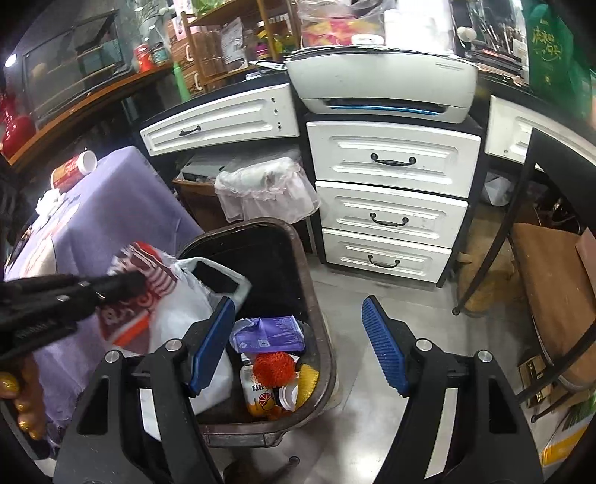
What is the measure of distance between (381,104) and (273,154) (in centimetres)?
40.2

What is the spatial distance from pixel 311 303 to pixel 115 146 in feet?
6.202

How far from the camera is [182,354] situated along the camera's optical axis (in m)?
0.069

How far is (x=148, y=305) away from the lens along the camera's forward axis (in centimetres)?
13.3

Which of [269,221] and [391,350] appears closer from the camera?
[391,350]

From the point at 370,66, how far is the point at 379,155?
0.224m

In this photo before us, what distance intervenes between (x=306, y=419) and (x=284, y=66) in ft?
2.379

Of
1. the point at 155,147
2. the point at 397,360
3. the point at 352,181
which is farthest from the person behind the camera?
the point at 155,147

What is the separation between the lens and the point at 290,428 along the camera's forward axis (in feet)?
0.488

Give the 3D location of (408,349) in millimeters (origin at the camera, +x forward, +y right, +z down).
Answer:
(75, 43, 43)

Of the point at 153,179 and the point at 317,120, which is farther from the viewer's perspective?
the point at 317,120

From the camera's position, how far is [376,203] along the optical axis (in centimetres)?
60.2

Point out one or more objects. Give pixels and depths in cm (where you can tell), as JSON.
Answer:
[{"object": "lined waste basket", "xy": [267, 260], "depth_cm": 40.3}, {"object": "orange scrub ball", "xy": [274, 369], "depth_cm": 38.1}, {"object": "purple packet", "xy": [272, 333], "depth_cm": 42.7}, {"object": "red paper cup", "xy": [73, 169]}, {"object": "bin", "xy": [328, 357], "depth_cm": 19.1}, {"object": "printer", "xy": [380, 82], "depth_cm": 35.3}]

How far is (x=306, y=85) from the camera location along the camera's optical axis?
16.84 inches

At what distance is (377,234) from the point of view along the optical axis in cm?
67.8

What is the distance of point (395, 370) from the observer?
2.84 inches

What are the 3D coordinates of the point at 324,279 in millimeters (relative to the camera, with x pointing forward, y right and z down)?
(911, 103, 157)

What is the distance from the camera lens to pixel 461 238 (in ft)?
1.811
